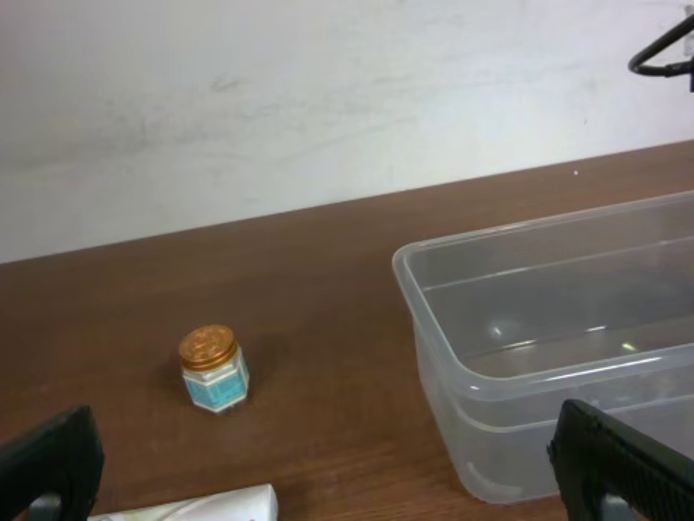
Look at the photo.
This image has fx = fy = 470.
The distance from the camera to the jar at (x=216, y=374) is 12 in.
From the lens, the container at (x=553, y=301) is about 13 in away.
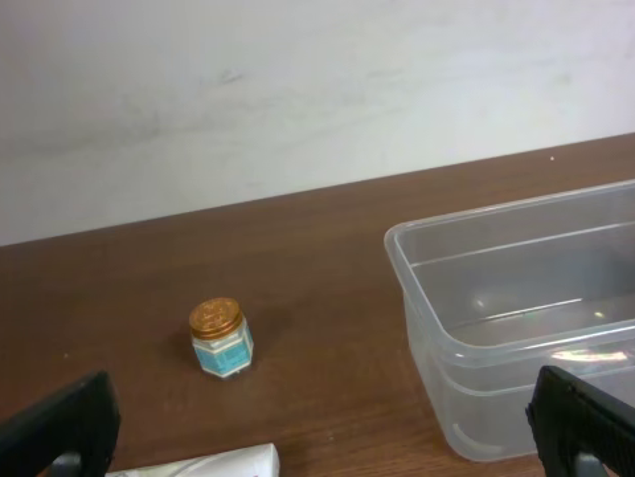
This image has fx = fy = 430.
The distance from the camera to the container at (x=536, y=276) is 13 in.
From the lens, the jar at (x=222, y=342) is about 12 in away.
